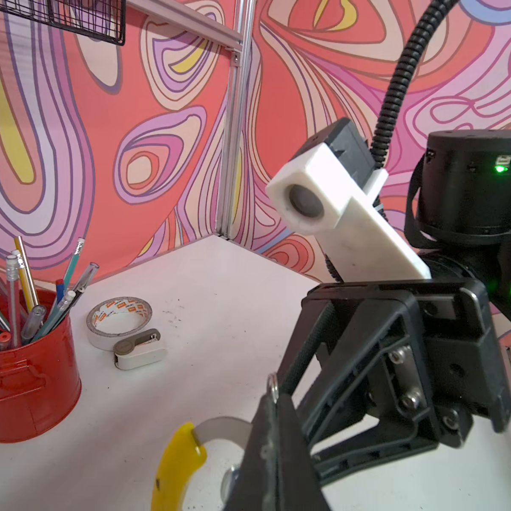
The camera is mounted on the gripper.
In gripper-forward terms, how far away is the small white gadget at (139, 351) from the tips? Roughly is fine.

roughly 232 mm

Sideways move to line up with the small white gadget at (139, 351), please. Roughly is fine.

181 mm to the left

